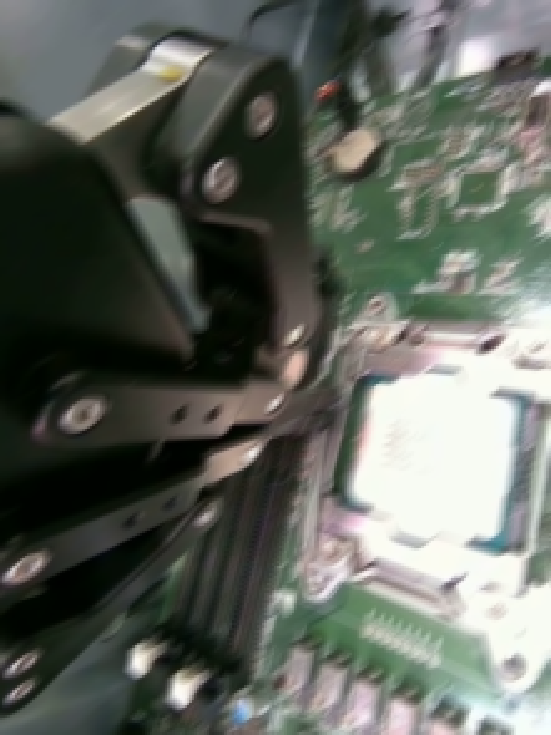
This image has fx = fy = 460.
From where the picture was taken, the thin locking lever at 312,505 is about 15.0 cm away.
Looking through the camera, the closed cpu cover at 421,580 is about 12.4 cm away.
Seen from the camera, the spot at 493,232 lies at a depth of 14.8 cm.
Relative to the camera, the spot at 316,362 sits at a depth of 16.6 cm.
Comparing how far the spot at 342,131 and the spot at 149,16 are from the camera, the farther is the spot at 342,131.
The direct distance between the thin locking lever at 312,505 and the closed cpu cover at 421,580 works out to 4.0 cm.
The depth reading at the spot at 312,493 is 15.2 cm.
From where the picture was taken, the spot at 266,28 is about 19.4 cm away.
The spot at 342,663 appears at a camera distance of 12.9 cm.
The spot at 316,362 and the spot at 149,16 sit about 12.9 cm from each other.
